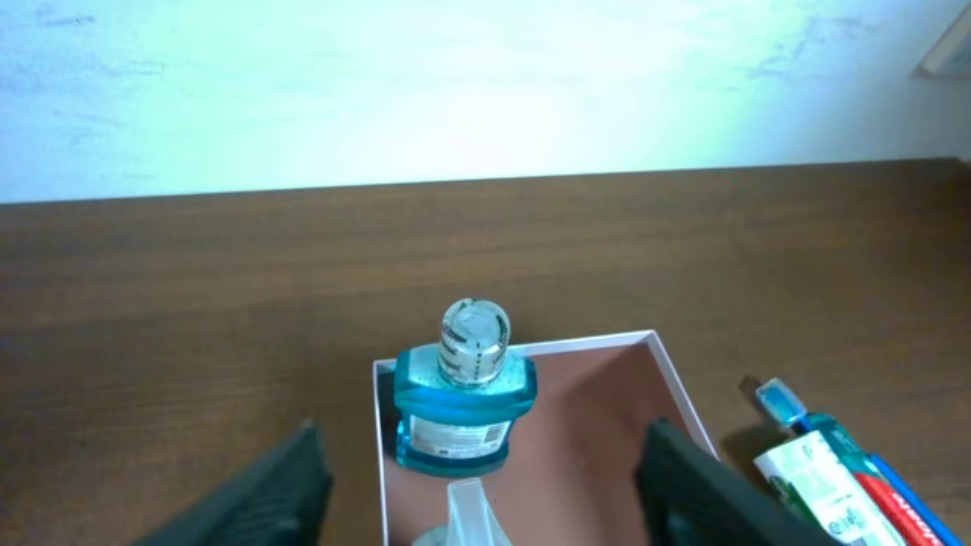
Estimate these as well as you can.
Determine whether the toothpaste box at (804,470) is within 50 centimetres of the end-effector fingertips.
Yes
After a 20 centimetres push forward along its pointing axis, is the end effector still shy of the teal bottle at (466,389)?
No
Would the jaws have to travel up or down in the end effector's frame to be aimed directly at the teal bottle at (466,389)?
Down
